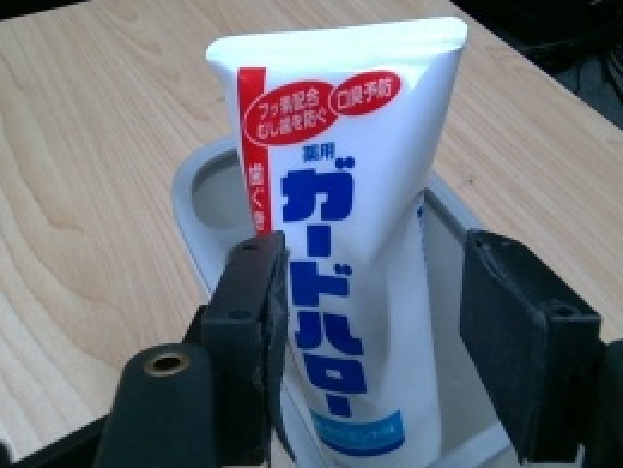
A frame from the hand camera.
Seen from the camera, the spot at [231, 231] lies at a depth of 14.5 centimetres.
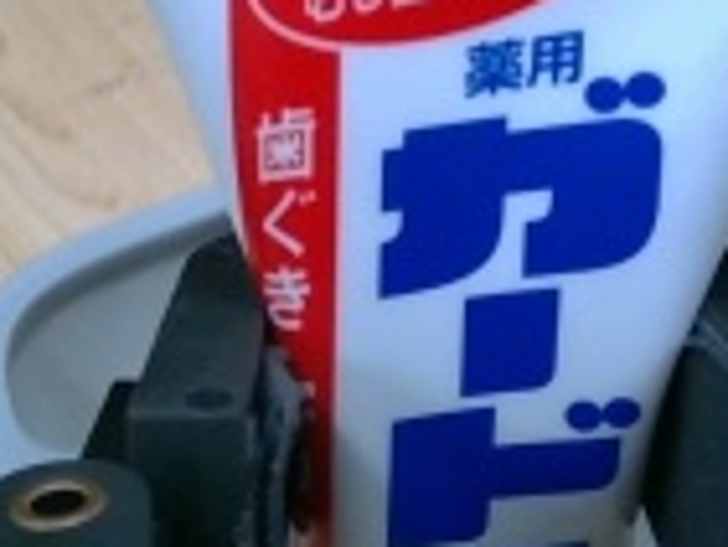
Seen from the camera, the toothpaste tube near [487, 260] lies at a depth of 7.5 centimetres.
